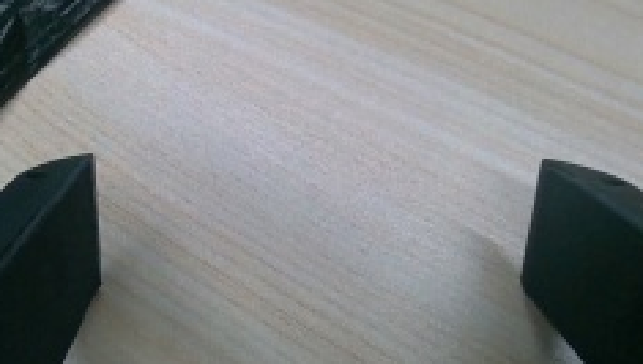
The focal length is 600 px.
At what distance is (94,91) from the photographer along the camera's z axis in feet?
0.457

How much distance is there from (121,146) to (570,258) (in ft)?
0.310

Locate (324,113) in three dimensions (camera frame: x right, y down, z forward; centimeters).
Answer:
(0.0, -1.6, 13.7)

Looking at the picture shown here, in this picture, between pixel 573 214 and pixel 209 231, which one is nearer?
pixel 573 214

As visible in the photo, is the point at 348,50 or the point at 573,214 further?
the point at 348,50

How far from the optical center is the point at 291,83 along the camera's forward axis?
0.140 metres

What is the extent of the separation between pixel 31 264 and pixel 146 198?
0.060m

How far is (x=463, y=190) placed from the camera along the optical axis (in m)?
0.132

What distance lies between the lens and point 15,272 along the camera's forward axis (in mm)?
66

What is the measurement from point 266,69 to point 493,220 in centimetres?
6.1

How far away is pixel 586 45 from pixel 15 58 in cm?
14.0

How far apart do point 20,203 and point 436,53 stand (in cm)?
10.3

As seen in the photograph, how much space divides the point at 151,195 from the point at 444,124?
0.221 ft

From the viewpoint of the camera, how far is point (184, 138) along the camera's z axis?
13.5 cm

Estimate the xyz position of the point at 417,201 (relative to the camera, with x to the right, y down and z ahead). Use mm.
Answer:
(20, 4, 130)

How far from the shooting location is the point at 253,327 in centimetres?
11.9

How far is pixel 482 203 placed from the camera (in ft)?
0.429

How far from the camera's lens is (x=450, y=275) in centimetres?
12.5

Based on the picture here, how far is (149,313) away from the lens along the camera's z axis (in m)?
0.119

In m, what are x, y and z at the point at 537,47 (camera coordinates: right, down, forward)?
(0.051, -0.032, 0.146)
